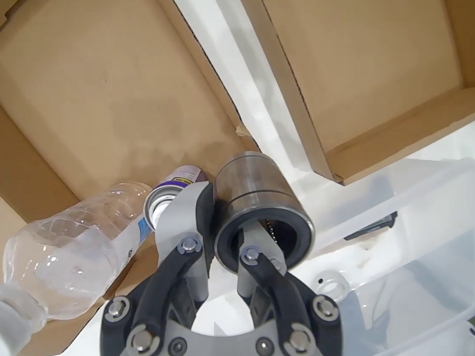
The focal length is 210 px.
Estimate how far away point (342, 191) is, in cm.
25.0
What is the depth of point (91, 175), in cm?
23.3
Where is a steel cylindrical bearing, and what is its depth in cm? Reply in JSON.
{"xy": [260, 201], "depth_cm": 11.0}
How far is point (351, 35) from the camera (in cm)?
19.4
